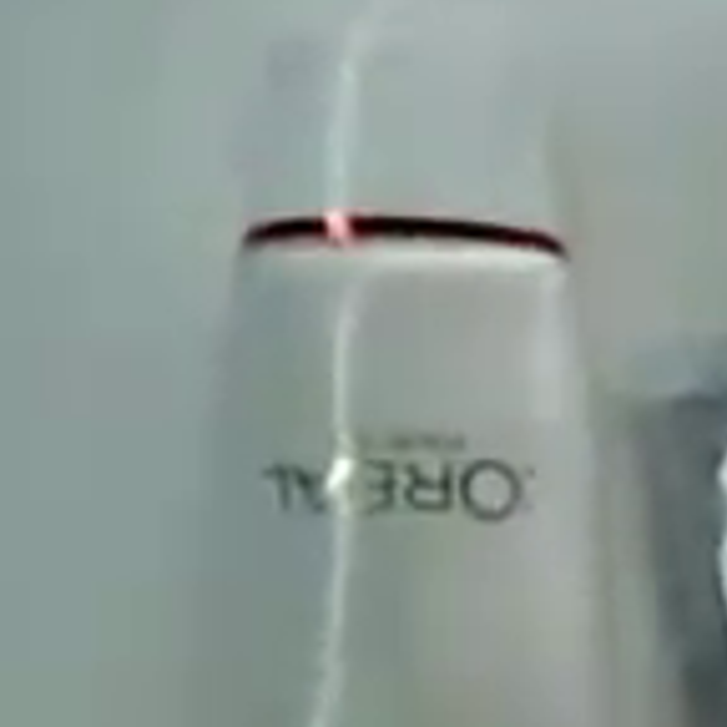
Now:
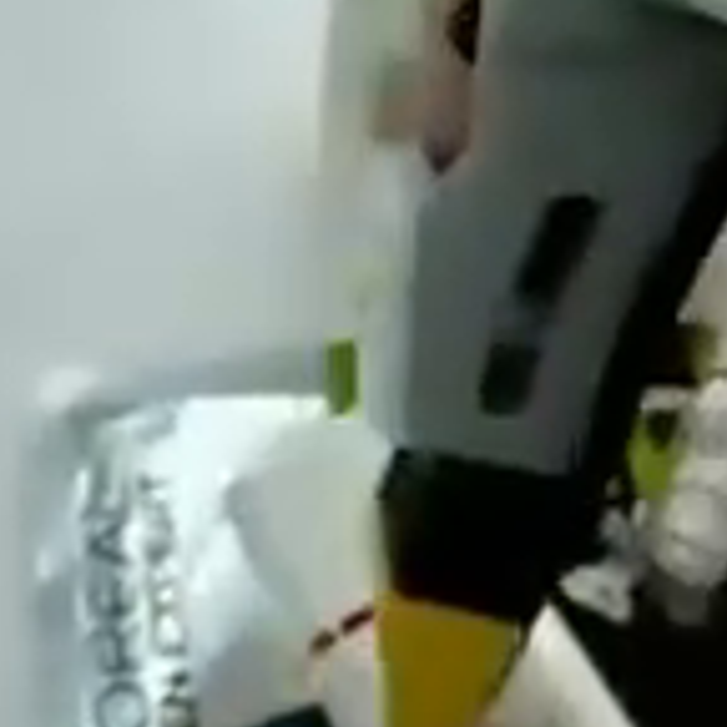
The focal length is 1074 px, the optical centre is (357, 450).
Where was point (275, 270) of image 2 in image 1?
out of view
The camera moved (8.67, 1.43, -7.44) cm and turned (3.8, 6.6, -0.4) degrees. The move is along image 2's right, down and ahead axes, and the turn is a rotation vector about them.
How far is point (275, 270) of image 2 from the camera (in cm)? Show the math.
Same point in image 1: out of view, so can't triangulate
Depth ≈ 24.8 cm
